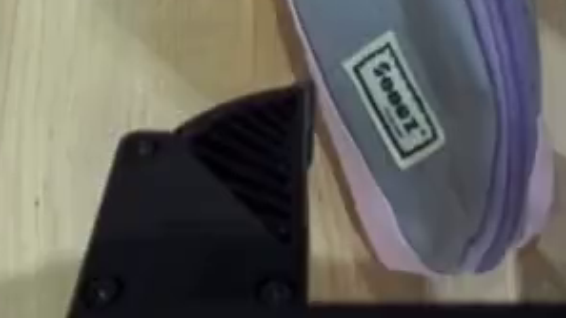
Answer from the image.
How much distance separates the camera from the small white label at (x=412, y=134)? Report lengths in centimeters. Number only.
20.4
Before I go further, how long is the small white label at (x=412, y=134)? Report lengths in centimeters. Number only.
3.8
